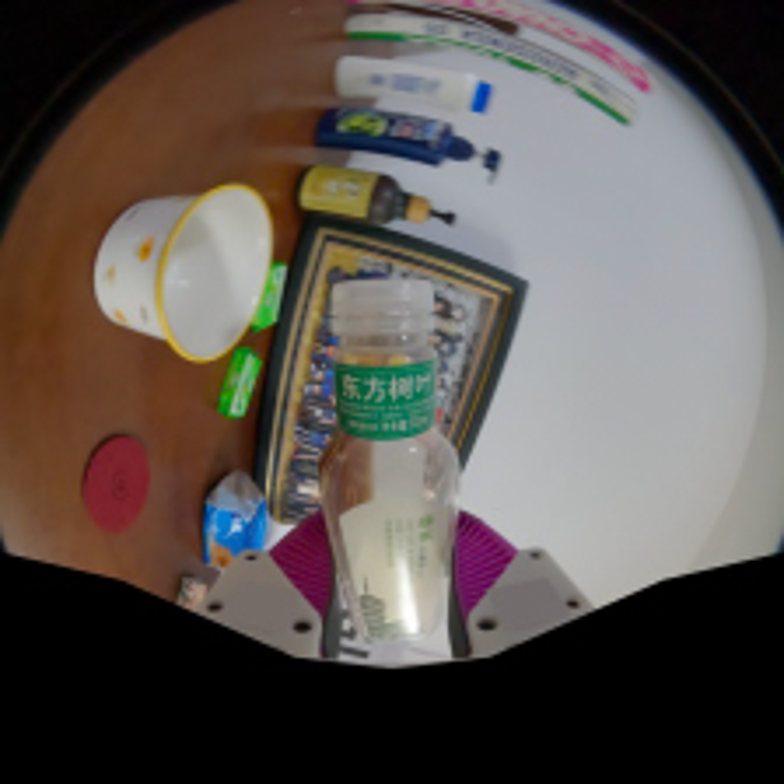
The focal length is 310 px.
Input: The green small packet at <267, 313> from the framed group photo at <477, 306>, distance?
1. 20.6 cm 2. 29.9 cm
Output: 2
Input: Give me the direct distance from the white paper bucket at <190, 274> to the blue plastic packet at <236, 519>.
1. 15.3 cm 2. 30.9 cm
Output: 2
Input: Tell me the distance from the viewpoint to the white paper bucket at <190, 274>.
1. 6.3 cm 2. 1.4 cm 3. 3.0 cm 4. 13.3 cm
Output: 4
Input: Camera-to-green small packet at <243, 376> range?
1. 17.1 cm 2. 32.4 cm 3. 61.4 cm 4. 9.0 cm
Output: 2
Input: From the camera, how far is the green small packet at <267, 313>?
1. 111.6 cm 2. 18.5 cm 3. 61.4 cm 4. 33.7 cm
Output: 4
